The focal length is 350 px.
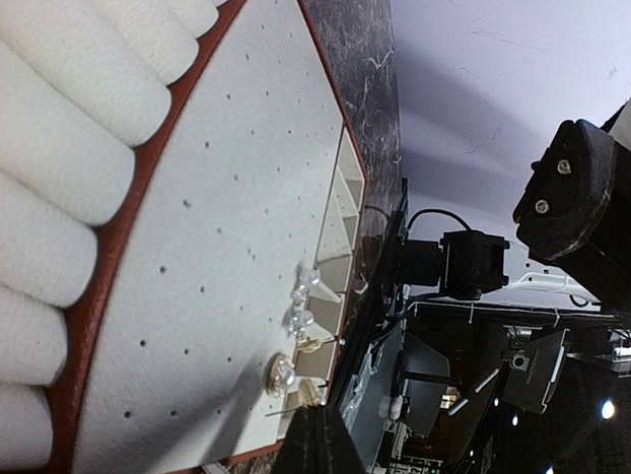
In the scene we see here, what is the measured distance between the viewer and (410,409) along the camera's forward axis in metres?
3.571

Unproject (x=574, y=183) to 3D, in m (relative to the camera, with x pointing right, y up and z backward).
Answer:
(0.112, 0.023, -0.121)

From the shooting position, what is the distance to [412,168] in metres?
0.625

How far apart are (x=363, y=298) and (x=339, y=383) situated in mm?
92

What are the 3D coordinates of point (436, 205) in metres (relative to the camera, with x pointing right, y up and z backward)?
(0.234, 0.060, -0.643)

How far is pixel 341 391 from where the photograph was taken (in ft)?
0.972

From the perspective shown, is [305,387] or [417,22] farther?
[417,22]

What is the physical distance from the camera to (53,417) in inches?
1.58

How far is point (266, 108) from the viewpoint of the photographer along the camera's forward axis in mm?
95

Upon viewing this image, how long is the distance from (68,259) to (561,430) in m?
5.256

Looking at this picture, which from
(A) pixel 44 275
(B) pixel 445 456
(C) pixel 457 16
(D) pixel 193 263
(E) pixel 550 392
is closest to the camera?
(A) pixel 44 275

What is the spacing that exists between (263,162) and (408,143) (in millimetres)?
558

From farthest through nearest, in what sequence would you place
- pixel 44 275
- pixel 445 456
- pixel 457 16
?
1. pixel 445 456
2. pixel 457 16
3. pixel 44 275

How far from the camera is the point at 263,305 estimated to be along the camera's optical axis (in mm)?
102

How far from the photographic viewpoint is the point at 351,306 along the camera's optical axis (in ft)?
0.983

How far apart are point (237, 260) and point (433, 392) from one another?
400.7cm

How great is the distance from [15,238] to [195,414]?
0.057 metres

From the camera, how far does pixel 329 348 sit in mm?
178

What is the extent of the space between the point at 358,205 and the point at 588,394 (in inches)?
195.54

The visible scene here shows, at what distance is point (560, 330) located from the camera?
0.623 m

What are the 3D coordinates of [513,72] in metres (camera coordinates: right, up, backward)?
(0.333, 0.274, -0.474)

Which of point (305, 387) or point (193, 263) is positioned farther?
point (305, 387)

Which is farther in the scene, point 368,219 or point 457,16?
point 457,16
